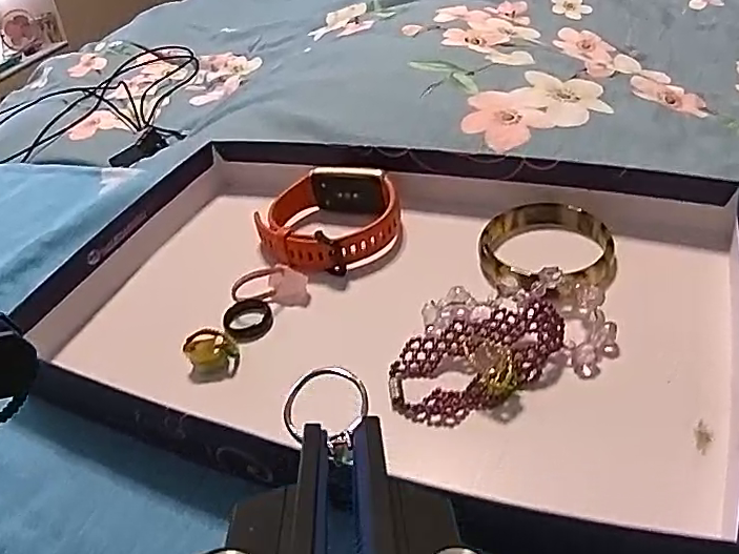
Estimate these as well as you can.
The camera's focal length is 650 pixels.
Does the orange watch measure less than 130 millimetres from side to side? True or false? True
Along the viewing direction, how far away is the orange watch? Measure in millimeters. 333
